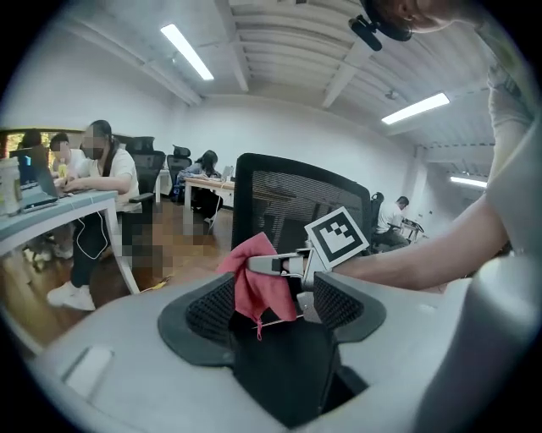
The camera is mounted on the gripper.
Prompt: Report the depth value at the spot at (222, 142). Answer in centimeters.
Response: roughly 236.1 cm

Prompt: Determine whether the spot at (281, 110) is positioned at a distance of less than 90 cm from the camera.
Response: no

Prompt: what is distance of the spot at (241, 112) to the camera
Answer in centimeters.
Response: roughly 216.7 cm

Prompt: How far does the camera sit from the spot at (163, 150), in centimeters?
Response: roughly 235.1 cm

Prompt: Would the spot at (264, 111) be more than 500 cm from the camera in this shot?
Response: no

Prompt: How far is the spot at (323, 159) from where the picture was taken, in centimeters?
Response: roughly 239.4 cm

